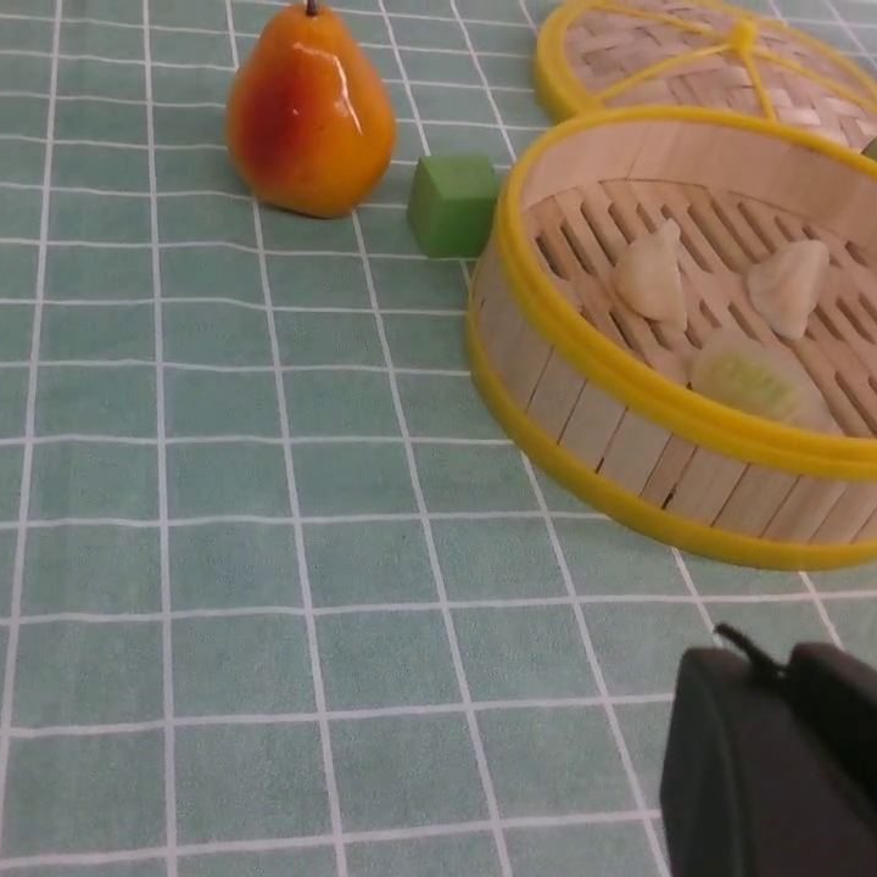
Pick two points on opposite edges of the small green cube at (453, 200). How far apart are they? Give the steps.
Physical size ≈ 4.7 cm
Edges: (453, 155), (453, 257)
Apparent size = 257 - 155 = 102 px
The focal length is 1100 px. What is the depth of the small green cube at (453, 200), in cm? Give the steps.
Distance from the camera = focal length × physical size / apparent size = 1100 × 4.7 / 102 = 50.7 cm
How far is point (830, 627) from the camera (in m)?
0.401
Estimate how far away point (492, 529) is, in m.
0.410
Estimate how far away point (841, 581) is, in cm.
41.7
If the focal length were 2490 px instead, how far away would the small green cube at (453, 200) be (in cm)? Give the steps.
Distance from the camera = focal length × physical size / apparent size = 2490 × 4.7 / 102 = 114.7 cm
